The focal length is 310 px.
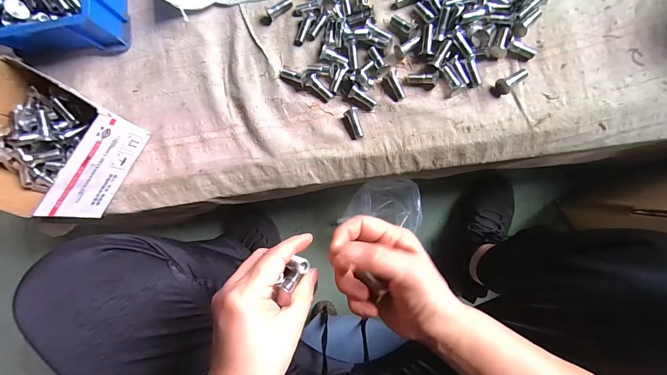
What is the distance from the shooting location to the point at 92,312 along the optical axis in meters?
0.29

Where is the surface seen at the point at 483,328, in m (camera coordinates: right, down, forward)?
(0.112, 0.106, 0.234)

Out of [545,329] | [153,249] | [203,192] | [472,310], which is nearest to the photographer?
[472,310]

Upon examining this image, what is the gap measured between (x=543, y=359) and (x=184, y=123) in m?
0.45

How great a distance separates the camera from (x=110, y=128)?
1.140ft

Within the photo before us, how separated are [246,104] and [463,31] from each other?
27.6cm

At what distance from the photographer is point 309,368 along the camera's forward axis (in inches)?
15.86

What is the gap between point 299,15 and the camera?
0.40 m

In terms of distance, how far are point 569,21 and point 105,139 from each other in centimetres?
55.8

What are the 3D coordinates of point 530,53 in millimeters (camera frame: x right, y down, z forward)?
(230, -157, 366)

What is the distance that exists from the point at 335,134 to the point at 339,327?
0.31 meters

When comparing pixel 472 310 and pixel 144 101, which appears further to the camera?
pixel 144 101

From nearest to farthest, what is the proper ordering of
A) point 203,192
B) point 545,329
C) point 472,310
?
point 472,310 < point 545,329 < point 203,192

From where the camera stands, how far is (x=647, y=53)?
0.36 metres

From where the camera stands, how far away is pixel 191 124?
0.41m

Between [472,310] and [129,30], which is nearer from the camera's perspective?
[472,310]

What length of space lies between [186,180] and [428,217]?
18.53 inches

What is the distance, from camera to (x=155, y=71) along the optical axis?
419mm

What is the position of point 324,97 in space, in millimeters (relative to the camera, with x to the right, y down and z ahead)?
(-11, -111, 385)

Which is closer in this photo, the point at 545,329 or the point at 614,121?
the point at 545,329

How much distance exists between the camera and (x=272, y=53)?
40.5 centimetres

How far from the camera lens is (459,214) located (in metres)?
0.66

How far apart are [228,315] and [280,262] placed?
0.05m
